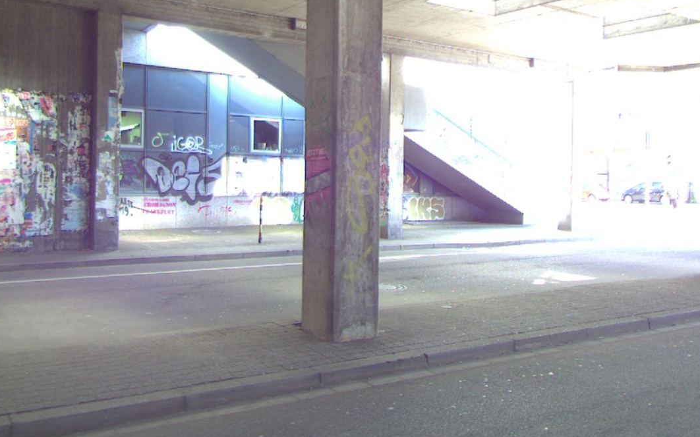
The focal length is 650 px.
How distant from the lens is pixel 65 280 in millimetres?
8840

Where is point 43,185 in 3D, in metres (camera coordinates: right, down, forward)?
(-5.71, -0.59, 11.65)

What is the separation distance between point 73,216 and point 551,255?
9.20m

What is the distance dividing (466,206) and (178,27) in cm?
1162

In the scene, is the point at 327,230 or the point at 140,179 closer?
the point at 327,230

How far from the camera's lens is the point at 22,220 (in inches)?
453

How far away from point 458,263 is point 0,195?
8222 millimetres

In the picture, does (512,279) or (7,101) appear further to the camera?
(7,101)

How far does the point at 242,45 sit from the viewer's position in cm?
1490

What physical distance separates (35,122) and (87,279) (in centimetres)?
417

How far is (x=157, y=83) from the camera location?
16.2m

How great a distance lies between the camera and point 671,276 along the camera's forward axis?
9559mm

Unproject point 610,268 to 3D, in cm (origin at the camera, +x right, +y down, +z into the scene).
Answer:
(420, 76, 1098)

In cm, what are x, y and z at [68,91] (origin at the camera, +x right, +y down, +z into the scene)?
(-532, -231, 1180)

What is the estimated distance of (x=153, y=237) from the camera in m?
13.9

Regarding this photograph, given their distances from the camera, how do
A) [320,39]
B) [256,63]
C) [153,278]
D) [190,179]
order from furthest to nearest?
[190,179], [256,63], [153,278], [320,39]

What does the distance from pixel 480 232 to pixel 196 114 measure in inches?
319

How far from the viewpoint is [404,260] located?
38.5 ft

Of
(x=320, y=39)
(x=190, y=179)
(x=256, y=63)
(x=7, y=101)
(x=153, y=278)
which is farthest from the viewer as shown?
(x=190, y=179)

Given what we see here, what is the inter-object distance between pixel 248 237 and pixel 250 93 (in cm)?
504

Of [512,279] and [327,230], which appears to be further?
[512,279]

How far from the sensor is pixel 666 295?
7.91m

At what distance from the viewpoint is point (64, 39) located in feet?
38.5
